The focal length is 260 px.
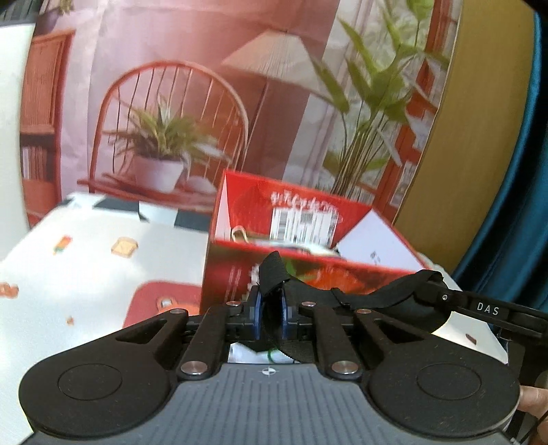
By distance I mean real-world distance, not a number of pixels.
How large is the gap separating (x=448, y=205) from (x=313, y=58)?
0.60m

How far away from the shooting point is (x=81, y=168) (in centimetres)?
54.3

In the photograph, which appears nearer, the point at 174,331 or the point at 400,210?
the point at 174,331

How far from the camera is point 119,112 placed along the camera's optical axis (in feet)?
1.62

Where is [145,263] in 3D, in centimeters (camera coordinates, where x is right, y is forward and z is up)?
(-18.1, 34.2, -4.8)

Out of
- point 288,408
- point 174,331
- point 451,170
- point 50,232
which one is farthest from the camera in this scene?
point 451,170

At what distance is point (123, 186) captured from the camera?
59.1 cm

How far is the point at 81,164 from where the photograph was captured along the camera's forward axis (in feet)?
1.76

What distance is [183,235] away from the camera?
0.43m

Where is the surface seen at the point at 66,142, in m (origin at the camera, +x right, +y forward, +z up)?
(-0.543, 0.495, 0.236)

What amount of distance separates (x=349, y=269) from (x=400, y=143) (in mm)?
531

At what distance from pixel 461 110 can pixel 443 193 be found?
10.82 inches

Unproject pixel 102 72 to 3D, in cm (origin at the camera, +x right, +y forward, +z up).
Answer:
(-40.4, 43.2, 38.2)

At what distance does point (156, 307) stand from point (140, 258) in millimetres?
98

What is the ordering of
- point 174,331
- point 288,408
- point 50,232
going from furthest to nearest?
1. point 50,232
2. point 174,331
3. point 288,408

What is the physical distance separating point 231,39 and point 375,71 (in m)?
0.36

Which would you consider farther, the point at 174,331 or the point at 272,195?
the point at 272,195

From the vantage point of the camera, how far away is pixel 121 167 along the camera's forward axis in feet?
1.86

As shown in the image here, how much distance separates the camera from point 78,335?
204 mm

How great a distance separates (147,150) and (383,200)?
65.9cm

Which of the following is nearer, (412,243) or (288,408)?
(288,408)

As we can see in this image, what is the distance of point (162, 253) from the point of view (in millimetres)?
373

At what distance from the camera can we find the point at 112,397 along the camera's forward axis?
41mm
